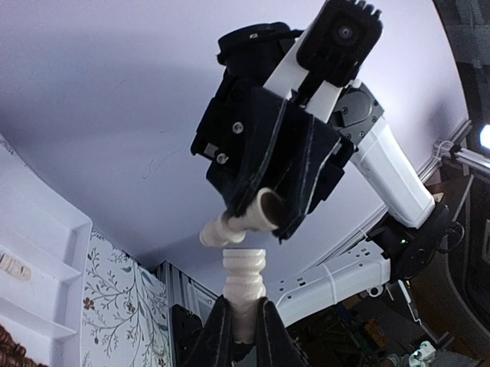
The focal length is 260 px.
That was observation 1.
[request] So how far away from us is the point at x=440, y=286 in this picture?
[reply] 304.9 cm.
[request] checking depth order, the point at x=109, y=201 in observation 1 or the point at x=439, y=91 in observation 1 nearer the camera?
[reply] The point at x=109, y=201 in observation 1.
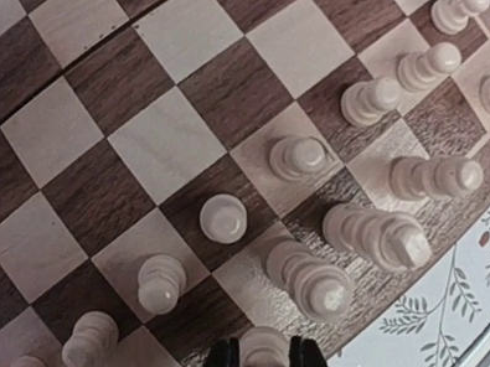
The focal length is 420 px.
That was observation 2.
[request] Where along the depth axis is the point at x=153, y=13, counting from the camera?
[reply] 14.2 cm.
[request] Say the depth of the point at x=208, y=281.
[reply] 14.5 cm.
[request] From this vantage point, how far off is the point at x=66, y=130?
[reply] 13.9 cm.
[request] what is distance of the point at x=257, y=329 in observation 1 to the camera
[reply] 7.2 cm.
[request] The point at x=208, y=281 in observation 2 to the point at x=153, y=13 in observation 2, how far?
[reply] 9.8 cm.
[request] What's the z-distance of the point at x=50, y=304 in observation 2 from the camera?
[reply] 13.8 cm.
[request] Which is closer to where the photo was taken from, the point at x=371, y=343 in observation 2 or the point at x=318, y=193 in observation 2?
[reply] The point at x=318, y=193 in observation 2.
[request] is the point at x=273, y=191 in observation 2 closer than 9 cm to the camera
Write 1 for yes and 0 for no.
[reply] 0
